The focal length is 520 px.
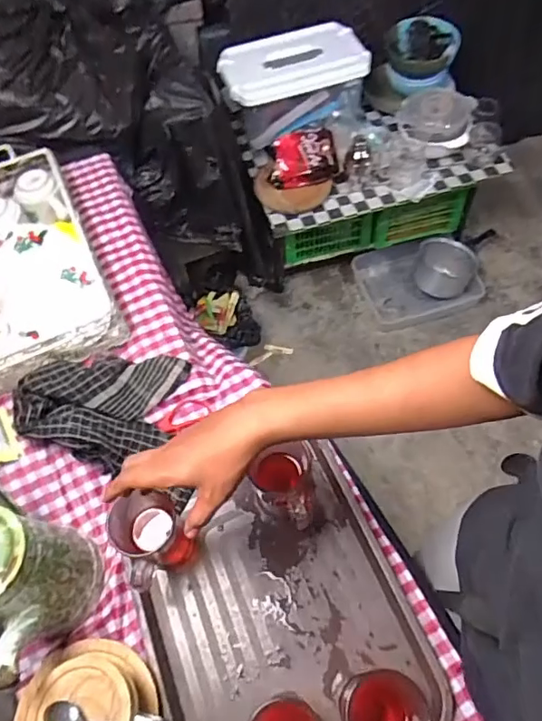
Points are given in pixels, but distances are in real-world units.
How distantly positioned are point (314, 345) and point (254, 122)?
0.69 metres

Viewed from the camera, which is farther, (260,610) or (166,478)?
(260,610)

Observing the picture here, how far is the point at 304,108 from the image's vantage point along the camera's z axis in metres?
1.49

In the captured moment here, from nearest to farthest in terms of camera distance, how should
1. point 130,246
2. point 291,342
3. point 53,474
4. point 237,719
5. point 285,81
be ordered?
point 237,719 → point 53,474 → point 130,246 → point 285,81 → point 291,342

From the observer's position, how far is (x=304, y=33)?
1.51 metres

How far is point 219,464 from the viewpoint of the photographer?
1.476 ft

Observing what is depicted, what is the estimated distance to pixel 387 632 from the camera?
0.63 metres

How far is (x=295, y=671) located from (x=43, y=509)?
1.292 feet

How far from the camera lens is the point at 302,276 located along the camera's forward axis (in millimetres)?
1833

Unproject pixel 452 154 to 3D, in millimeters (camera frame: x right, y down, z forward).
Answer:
(531, -603, 1510)

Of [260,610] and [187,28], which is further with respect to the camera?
[187,28]

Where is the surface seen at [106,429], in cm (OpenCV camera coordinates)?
(-22.9, 9.6, 72.4)

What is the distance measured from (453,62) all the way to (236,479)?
1.59 metres

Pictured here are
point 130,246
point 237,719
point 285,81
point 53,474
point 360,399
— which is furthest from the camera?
point 285,81

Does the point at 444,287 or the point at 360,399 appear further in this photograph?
the point at 444,287

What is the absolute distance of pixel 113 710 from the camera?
0.52 metres

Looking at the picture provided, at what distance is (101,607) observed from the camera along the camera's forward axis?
663 millimetres

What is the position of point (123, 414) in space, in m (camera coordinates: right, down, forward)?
(-0.210, 0.077, 0.742)

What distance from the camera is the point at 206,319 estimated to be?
1.54m

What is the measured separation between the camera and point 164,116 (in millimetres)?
1063

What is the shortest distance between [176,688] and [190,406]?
0.35 m

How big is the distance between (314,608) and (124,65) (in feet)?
3.45

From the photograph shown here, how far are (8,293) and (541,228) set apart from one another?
187.2 cm
